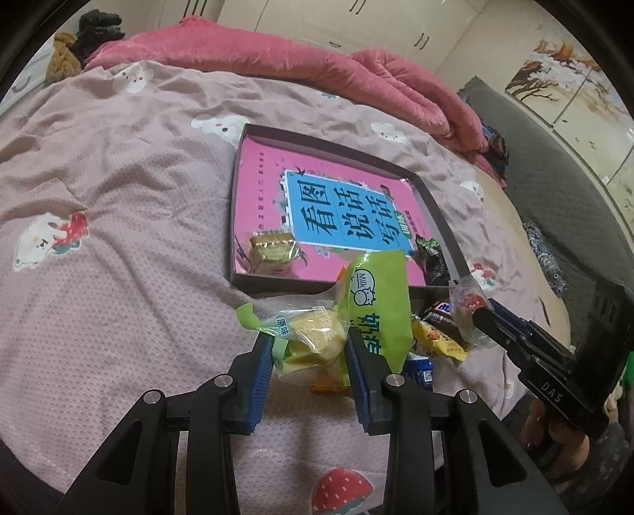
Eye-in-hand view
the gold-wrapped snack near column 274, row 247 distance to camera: 7.4 inches
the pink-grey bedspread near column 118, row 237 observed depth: 5.9 inches
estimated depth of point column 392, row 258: 4.9 inches
